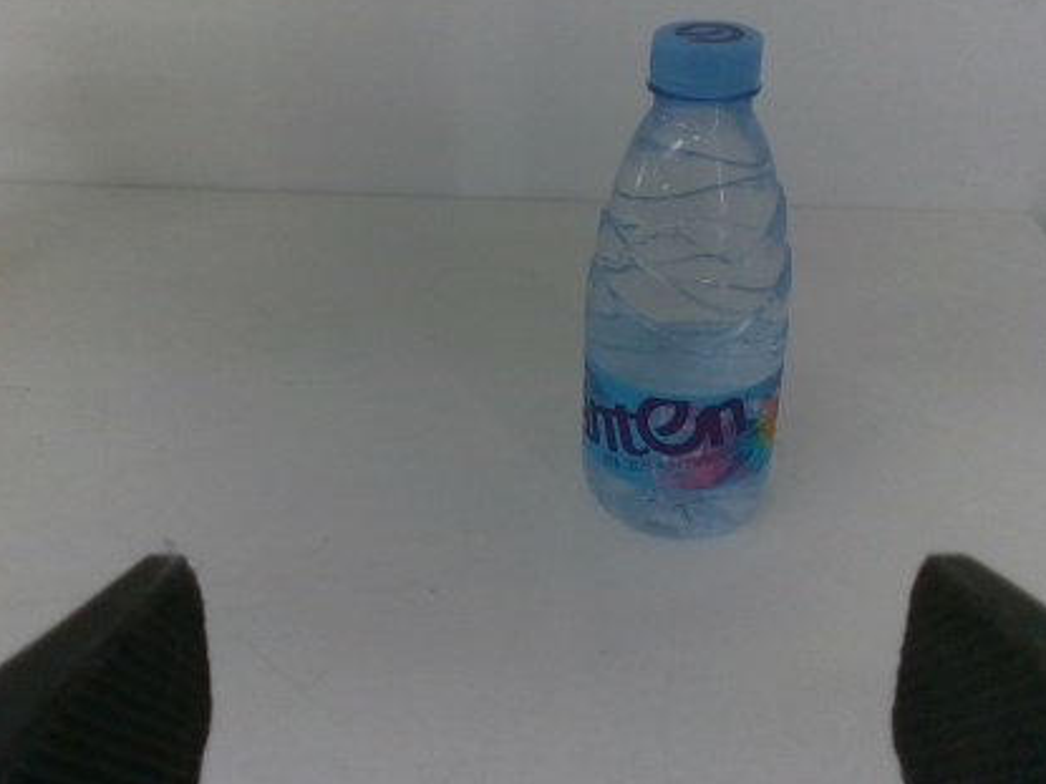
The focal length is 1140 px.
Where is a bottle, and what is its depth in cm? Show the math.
Location: (686, 298)
Edge pixels: (674, 536), (703, 22)
Span in pixels = sqrt((703 - 674)^2 + (536 - 22)^2) = 515 px
True span ≈ 16.4 cm
Depth = focal length * true span / span in pixels = 1140 * 16.4 / 515 = 36.3 cm
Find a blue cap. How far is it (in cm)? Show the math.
Location: (704, 49)
Edge pixels: (651, 60), (759, 60)
Span in pixels = 759 - 651 = 108 px
True span ≈ 3.0 cm
Depth = focal length * true span / span in pixels = 1140 * 3.0 / 108 = 31.7 cm
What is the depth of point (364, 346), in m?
0.498
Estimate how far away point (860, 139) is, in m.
0.598
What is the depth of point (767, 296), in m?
0.346
